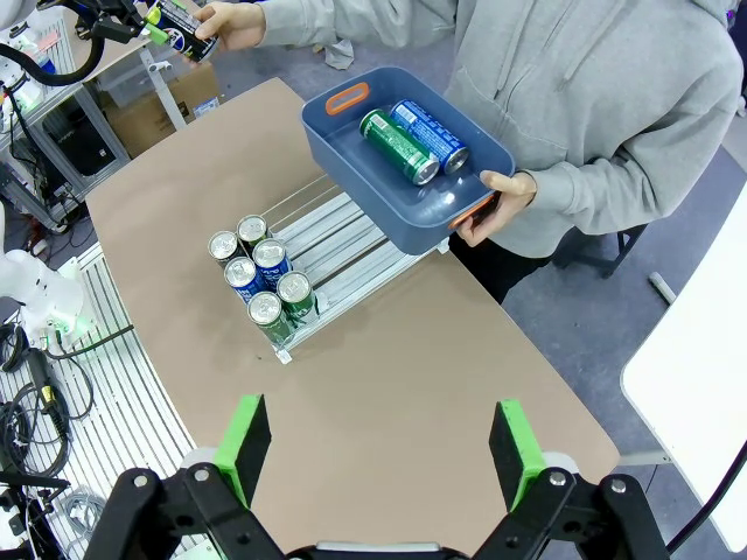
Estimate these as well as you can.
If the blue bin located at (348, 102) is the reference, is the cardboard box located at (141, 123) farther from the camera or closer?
Farther
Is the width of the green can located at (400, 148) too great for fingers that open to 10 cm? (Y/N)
N
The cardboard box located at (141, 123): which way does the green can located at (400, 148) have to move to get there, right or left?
Left
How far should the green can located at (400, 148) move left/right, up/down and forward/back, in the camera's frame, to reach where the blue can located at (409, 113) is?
1.5 cm right, 6.6 cm up, 1.9 cm forward
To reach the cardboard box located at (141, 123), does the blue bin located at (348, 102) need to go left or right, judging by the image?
Left
